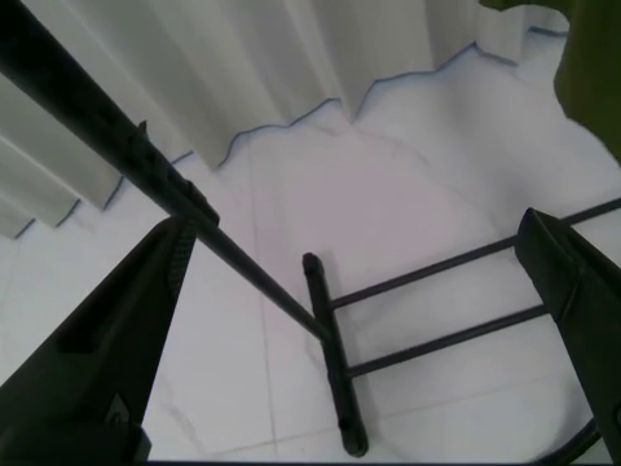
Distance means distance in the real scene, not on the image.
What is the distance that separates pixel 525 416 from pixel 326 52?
0.849 m

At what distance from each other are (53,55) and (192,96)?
2.668ft

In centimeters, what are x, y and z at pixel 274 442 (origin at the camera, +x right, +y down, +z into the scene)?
(-6.7, 39.6, 79.5)

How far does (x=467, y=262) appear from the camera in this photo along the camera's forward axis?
821 mm

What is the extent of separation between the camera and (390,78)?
1.146 meters

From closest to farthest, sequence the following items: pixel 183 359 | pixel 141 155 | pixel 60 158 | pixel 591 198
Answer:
pixel 141 155 → pixel 591 198 → pixel 183 359 → pixel 60 158

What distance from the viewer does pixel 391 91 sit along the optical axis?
1.132 m

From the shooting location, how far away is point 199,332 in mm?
963

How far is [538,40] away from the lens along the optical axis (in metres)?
1.038

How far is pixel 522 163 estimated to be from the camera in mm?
889

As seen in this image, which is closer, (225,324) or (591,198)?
(591,198)

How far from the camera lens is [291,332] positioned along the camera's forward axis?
0.882 metres

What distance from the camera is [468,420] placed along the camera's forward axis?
2.285 feet

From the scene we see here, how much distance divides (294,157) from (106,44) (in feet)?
1.622

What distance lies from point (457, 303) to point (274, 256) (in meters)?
0.421

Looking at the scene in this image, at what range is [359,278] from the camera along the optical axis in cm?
89.0

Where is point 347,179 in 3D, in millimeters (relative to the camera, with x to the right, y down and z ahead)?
(92, -131, 1034)

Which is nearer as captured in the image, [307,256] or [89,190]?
[307,256]

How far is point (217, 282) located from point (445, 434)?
0.589 m

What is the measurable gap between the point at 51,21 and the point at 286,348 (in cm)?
81.9

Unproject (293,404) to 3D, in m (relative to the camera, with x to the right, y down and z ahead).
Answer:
(-0.033, 0.332, 0.813)

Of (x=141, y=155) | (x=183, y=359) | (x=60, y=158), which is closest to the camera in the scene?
(x=141, y=155)

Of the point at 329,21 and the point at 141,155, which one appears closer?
the point at 141,155
